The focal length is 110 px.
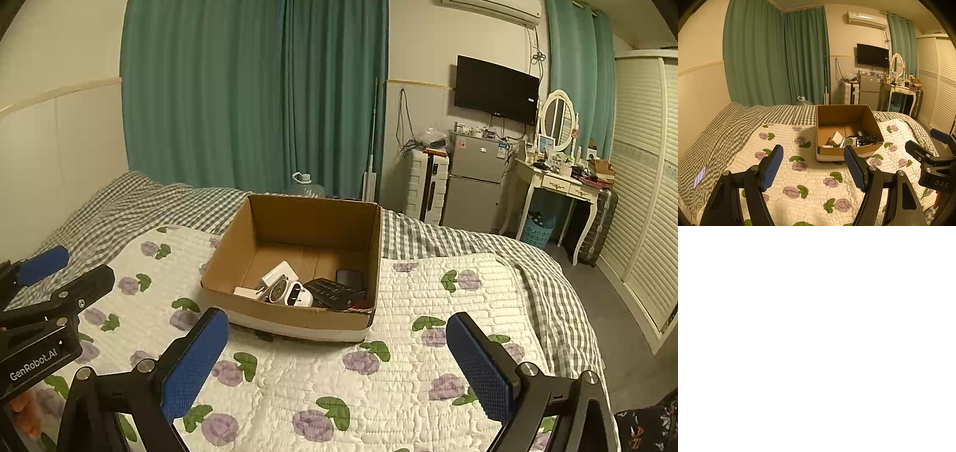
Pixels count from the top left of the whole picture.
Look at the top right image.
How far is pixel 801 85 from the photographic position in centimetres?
230.3

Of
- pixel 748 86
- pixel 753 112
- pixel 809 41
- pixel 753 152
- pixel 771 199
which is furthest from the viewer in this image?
pixel 809 41

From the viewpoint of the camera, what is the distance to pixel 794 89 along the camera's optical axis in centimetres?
234.8

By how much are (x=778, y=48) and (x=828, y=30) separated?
43.30 inches

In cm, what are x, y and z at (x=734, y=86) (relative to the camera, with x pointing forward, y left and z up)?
(87.6, 83.7, 34.4)

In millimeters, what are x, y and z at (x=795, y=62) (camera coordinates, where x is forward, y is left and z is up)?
(2074, 381, 1221)

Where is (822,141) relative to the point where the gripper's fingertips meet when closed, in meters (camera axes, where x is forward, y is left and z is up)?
(0.282, -0.039, -0.053)

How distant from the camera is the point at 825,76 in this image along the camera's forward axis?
215.3 cm

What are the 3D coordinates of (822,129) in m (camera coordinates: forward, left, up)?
(0.458, -0.040, -0.046)

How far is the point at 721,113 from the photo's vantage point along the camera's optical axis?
2.021 ft

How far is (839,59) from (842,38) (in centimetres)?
47.5

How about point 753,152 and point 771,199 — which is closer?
point 771,199

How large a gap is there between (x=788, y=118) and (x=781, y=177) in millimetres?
338

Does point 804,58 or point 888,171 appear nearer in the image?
point 888,171

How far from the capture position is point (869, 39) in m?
1.502

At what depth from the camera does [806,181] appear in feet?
0.914

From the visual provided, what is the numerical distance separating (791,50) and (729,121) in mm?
2072

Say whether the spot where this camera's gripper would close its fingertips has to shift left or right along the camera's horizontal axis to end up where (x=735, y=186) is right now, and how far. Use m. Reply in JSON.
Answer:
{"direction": "left", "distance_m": 0.064}

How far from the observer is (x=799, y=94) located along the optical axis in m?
2.408

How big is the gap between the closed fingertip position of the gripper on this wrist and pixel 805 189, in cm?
20.5

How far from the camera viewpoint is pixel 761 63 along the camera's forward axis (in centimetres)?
124.4

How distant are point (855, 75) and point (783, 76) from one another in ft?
4.544

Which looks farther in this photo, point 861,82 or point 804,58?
point 804,58

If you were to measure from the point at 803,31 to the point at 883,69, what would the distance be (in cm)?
187.6

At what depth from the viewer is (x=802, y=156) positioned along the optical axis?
0.364m

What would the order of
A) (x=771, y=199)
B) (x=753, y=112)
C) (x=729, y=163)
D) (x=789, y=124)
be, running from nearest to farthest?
(x=771, y=199) < (x=729, y=163) < (x=789, y=124) < (x=753, y=112)

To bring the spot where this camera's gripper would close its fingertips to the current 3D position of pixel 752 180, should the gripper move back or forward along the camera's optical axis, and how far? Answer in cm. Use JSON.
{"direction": "back", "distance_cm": 7.1}
